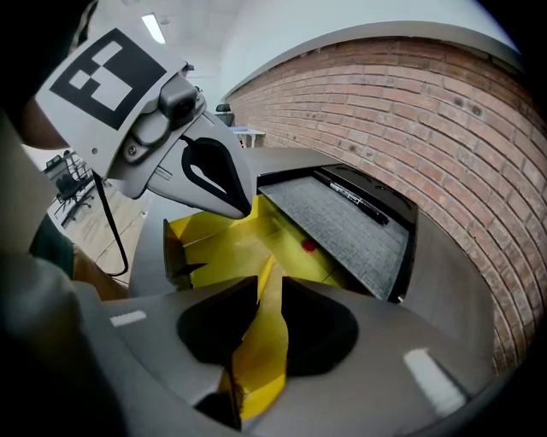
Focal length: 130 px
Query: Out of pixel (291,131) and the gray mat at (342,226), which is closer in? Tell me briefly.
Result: The gray mat at (342,226), by the look of it.
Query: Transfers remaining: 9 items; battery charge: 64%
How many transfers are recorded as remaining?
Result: There are 9 items remaining to be transferred.
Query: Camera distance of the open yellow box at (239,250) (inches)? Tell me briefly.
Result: 6.7 in from the camera.
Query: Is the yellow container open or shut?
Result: Open.
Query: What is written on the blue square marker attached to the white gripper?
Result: The marker is black and white, with a blocky pattern.
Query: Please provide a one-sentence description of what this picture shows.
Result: A gripper holds part of a yellow container on a gray table while a second hand-held gripper reaches in from the left, with a black tray holding a pen nearby and a brick wall behind.
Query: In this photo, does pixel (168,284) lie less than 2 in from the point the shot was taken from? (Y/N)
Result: N
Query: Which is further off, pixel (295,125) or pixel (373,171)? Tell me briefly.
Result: Looks like pixel (295,125).
